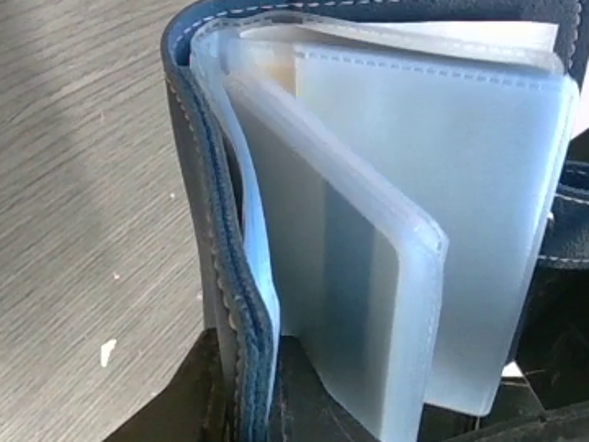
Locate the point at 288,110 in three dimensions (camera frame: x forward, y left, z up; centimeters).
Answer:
(11.5, 0.1, 1.8)

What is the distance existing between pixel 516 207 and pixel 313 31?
1.90 inches

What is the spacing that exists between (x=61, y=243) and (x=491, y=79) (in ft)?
0.503

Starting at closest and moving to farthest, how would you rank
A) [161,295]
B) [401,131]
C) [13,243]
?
[401,131]
[13,243]
[161,295]

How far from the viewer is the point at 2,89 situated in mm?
199

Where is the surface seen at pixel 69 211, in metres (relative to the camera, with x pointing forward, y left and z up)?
(0.228, 0.074, 0.003)

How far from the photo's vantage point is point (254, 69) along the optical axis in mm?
124

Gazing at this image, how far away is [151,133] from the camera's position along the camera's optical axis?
26.6 cm

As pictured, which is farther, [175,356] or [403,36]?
[175,356]

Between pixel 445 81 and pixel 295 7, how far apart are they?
3.1cm

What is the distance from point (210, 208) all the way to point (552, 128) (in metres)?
0.060

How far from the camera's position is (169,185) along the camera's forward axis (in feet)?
0.918

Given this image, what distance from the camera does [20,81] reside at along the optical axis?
20.6cm

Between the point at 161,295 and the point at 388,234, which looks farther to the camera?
the point at 161,295

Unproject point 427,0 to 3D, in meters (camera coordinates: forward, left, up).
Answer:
(0.133, -0.024, 0.040)

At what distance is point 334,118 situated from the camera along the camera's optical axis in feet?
0.412

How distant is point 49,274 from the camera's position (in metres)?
0.221

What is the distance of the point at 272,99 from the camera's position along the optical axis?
11.7 centimetres

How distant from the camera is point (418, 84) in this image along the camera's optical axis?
0.401ft

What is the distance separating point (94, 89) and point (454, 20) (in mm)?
140

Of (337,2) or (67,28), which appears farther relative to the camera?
(67,28)

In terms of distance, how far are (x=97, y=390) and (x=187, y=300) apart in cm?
6.2

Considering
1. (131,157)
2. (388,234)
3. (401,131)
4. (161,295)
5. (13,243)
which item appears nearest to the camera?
(388,234)
